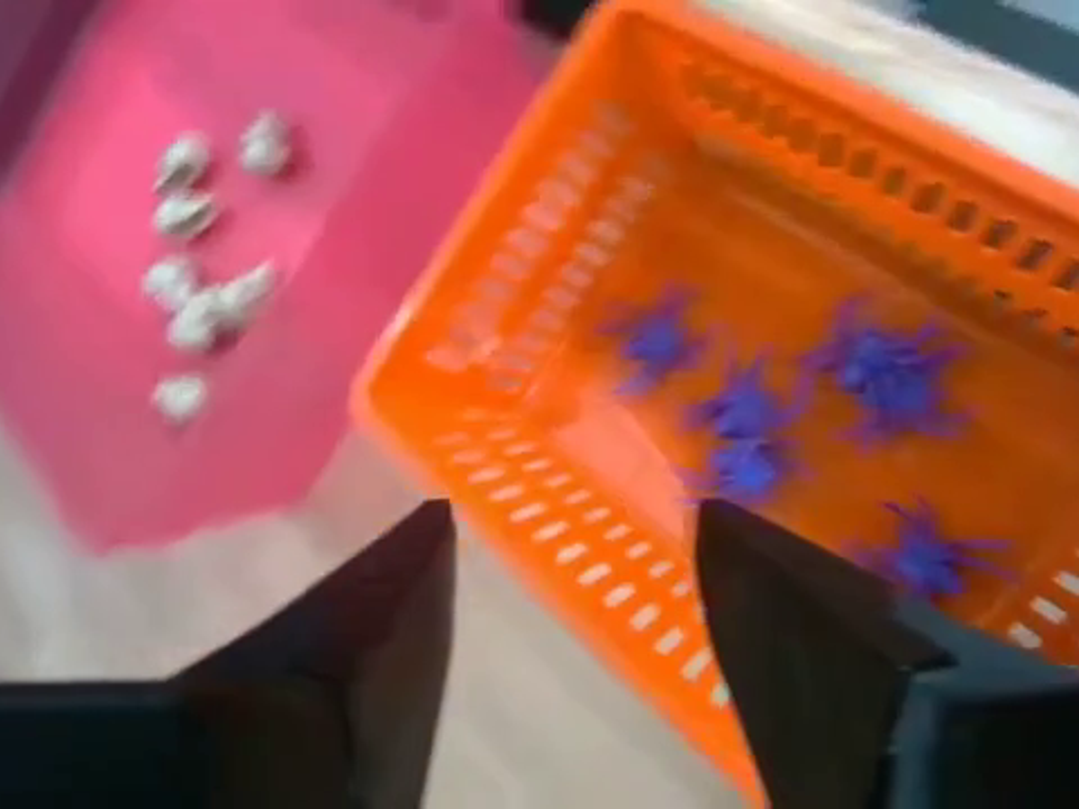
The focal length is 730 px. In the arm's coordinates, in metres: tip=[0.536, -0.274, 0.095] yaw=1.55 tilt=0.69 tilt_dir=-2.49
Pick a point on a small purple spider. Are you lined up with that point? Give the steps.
Small purple spider: pixel (662, 344)
Where the gripper would land if it went straight down: (718, 526)
Offset right in the image ≈ -0.012 m
Offset up in the image ≈ 0.048 m
Image right, in the arm's axes = (cos(yaw), sin(yaw)) = (cos(1.55), sin(1.55)) = (0.021, 1.000)
Image up, in the arm's axes = (-sin(yaw), cos(yaw)) = (-1.000, 0.021)
Move = offset right * image right + offset up * image up = -0.012 * (0.021, 1.000) + 0.048 * (-1.000, 0.021) = (-0.048, -0.011) m
Goal = tip + move = (0.536, -0.274) + (-0.048, -0.011) = (0.488, -0.285) m
Length of the move = sqrt((-0.048)^2 + (-0.011)^2) = 0.049 m
Lined up (within 0.02 m)? 0.049 >= 0.02, so no
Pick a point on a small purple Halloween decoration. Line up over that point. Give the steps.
Small purple Halloween decoration: pixel (886, 367)
Where the gripper would land if it went straight down: (718, 526)
Offset right in the image ≈ 0.042 m
Offset up in the image ≈ 0.037 m
Image right, in the arm's axes = (cos(yaw), sin(yaw)) = (cos(1.55), sin(1.55)) = (0.021, 1.000)
Image up, in the arm's axes = (-sin(yaw), cos(yaw)) = (-1.000, 0.021)
Move = offset right * image right + offset up * image up = 0.042 * (0.021, 1.000) + 0.037 * (-1.000, 0.021) = (-0.036, 0.043) m
Goal = tip + move = (0.536, -0.274) + (-0.036, 0.043) = (0.500, -0.231) m
Length of the move = sqrt((-0.036)^2 + 0.043^2) = 0.056 m
Lined up before the move (within 0.02 m)? 0.056 >= 0.02, so no
